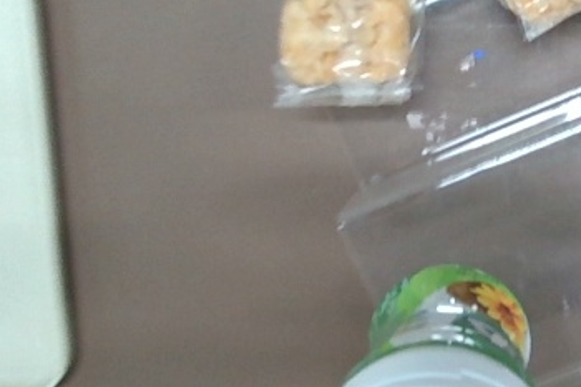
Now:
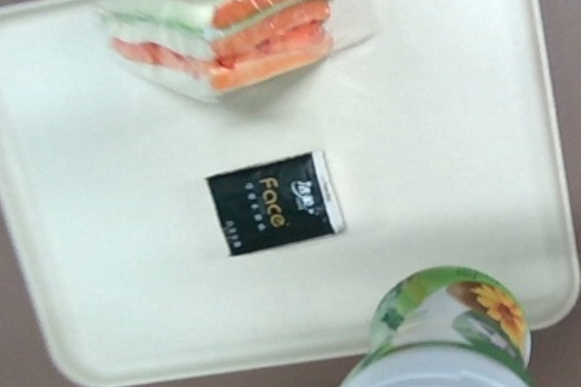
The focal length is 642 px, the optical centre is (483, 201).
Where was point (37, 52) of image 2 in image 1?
out of view
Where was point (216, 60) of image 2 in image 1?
out of view
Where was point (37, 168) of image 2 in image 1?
out of view
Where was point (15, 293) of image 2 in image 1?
out of view
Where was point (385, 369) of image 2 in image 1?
moved
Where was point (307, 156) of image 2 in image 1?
out of view
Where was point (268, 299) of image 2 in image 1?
out of view
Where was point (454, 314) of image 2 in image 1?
moved
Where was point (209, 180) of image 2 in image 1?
out of view
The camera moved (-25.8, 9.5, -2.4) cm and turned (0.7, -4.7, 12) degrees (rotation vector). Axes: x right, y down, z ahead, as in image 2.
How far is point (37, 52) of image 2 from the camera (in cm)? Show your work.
In image 1: out of view, so can't triangulate
Depth ≈ 42.5 cm
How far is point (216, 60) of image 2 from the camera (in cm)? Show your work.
In image 1: out of view, so can't triangulate
Depth ≈ 32.0 cm
